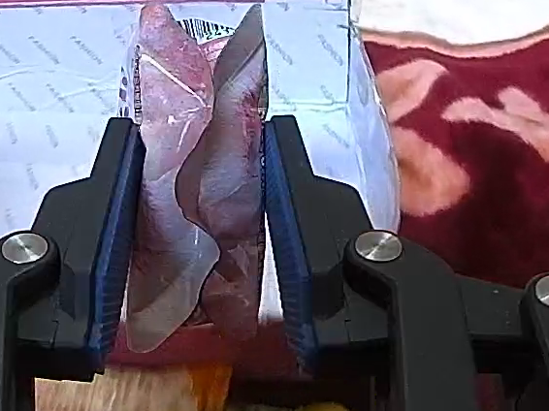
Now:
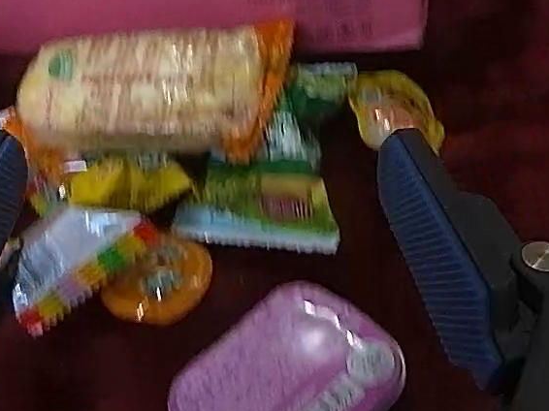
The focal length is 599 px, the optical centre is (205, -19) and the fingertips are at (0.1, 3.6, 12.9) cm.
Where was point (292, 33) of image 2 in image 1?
[229, 378]
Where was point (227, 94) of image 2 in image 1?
out of view
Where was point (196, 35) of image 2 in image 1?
[130, 377]
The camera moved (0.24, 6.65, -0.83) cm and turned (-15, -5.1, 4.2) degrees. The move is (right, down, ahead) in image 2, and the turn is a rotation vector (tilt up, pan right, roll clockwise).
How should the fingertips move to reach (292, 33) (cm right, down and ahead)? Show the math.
Match in image 1: (229, 378)
Lens distortion: too large to triangulate
Estimated depth ≈ 21.4 cm
Right of the camera = (x − centre x) × depth ÷ focal length = (292 − 205) × 21.4 ÷ 599 = 3.1 cm
Down from the camera = (y − centre y) × depth ÷ focal length = (33 − (-19)) × 21.4 ÷ 599 = 1.9 cm
Offset = (right, down, depth) − fingertips = (3.1, 1.9, 21.4) − (0.1, 3.6, 12.9) = (3.0, -1.7, 8.5) cm
Would closing now pinch that exact spot? no
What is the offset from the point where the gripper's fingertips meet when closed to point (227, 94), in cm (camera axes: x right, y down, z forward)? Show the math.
Match in image 1: out of view, so can't triangulate
Estimated depth ≈ 19.0 cm
Right of the camera = (x − centre x) × depth ÷ focal length = (227 − 205) × 19.0 ÷ 599 = 0.7 cm
Down from the camera = (y − centre y) × depth ÷ focal length = (94 − (-19)) × 19.0 ÷ 599 = 3.6 cm
Offset = (right, down, depth) − fingertips = (0.7, 3.6, 19.0) − (0.1, 3.6, 12.9) = (0.6, 0.0, 6.1) cm
Would closing now pinch that exact spot? no
